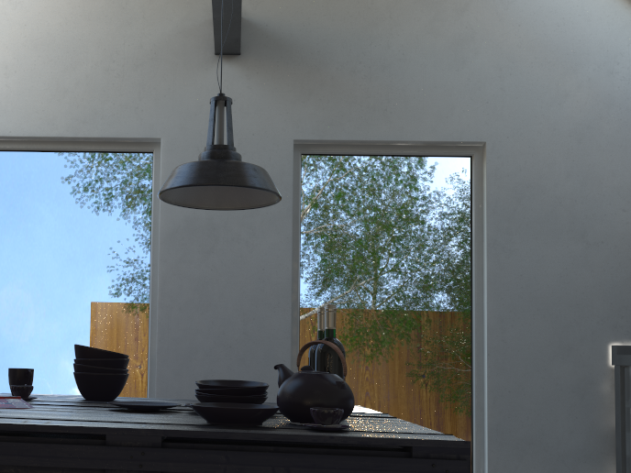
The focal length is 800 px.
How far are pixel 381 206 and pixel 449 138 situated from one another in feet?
1.58

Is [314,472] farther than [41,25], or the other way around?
[41,25]

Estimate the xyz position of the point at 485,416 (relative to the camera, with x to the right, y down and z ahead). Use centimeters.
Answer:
(84, 92, 420)

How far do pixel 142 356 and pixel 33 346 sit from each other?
0.59 metres

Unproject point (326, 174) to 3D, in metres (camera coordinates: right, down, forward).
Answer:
(0.05, -0.32, 4.36)

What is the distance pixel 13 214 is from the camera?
4.18 metres

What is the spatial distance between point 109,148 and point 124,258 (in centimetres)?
60

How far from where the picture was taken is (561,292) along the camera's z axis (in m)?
4.31

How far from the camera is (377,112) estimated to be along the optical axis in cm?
436

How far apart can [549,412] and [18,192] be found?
2.97 metres

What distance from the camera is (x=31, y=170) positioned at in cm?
423

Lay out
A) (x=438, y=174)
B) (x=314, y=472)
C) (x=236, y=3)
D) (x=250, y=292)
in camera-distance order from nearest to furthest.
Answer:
(x=314, y=472)
(x=236, y=3)
(x=250, y=292)
(x=438, y=174)

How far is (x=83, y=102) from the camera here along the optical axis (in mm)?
4219

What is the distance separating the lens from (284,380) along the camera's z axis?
2184 millimetres

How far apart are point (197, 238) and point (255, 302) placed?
1.47 ft

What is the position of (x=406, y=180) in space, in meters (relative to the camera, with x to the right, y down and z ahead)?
(0.47, -0.29, 4.40)

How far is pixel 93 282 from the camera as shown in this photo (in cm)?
416

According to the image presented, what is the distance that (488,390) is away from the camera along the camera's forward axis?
420 cm

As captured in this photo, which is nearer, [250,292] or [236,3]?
[236,3]

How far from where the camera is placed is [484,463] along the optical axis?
13.7ft

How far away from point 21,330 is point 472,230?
2.44m

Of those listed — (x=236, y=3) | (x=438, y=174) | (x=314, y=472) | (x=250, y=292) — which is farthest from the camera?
(x=438, y=174)

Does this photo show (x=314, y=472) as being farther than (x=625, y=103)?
No
